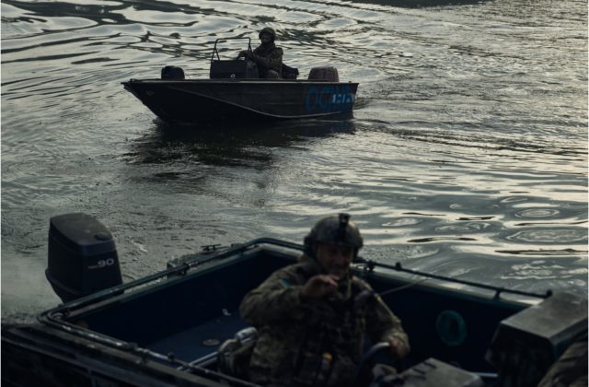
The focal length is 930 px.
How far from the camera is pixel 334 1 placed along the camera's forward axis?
36469 mm

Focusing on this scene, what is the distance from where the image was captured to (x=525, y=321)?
5195mm

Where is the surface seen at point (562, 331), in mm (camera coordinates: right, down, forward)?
(1477, 758, 5109)

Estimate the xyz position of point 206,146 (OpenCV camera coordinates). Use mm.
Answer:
(-1627, -877, 17172)

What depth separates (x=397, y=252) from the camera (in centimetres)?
1055

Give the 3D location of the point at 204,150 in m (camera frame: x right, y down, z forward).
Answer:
(-1.62, -0.77, 16.77)

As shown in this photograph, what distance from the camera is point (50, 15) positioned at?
104ft

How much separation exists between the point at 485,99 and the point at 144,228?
38.5 feet

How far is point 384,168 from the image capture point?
14.8m

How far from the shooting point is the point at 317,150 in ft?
54.9

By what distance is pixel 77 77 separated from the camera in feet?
77.0

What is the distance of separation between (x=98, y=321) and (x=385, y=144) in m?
10.9

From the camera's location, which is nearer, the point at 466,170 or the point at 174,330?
the point at 174,330

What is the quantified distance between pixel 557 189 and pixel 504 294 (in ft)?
15.1

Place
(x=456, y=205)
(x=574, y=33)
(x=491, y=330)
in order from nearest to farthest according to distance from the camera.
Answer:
1. (x=491, y=330)
2. (x=456, y=205)
3. (x=574, y=33)

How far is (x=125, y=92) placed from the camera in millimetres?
22219

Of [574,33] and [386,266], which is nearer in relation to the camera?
[386,266]

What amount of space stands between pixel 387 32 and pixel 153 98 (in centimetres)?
1506

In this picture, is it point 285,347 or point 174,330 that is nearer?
point 285,347

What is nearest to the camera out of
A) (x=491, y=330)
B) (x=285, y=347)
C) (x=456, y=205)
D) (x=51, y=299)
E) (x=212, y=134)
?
(x=285, y=347)

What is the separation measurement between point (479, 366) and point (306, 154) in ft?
33.3

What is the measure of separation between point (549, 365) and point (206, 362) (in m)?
2.58

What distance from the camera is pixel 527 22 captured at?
3319 centimetres
